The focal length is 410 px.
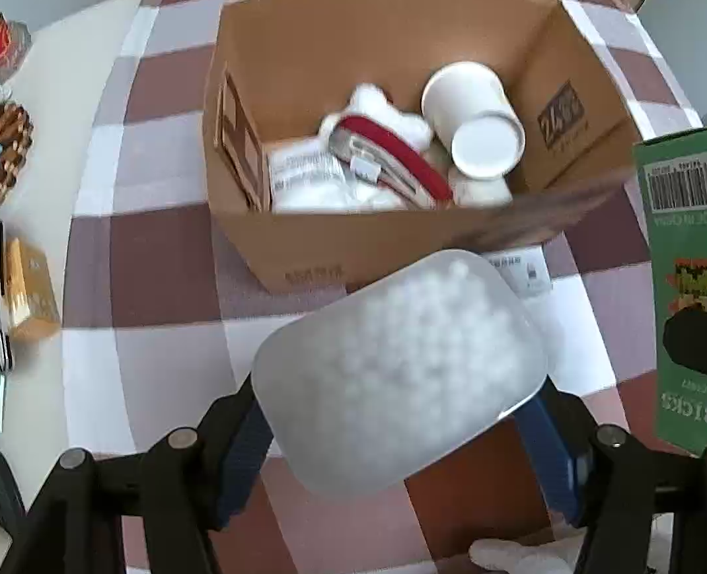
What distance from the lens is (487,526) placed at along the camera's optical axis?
28.8 cm

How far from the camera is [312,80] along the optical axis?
0.946ft

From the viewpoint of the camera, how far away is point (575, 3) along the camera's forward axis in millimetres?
433

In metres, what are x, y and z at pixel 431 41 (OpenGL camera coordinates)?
(0.054, 0.180, -0.256)

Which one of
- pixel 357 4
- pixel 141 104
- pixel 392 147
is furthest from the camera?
pixel 141 104

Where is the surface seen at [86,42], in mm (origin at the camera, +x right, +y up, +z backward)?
(-394, 326, -403)

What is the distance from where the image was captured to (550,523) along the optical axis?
28.6 cm

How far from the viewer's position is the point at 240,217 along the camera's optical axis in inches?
7.28

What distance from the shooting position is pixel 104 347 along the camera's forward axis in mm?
314

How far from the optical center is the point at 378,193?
30.8 centimetres

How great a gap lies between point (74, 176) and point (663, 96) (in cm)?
75.1

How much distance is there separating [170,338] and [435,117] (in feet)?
0.92

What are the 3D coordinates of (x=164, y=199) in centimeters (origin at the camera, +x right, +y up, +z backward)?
(-18.3, 7.9, -35.3)

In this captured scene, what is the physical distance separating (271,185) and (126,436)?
24.9cm

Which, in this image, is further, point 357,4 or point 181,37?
point 181,37

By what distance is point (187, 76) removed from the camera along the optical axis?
392 millimetres

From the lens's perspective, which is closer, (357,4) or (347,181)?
(357,4)

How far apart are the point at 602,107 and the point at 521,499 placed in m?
0.31

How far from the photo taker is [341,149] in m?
0.30

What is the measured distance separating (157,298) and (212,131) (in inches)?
7.70

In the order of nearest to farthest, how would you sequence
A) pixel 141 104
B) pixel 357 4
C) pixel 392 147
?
pixel 357 4 < pixel 392 147 < pixel 141 104

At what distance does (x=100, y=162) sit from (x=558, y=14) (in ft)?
1.46

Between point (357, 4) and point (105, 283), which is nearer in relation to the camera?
point (357, 4)
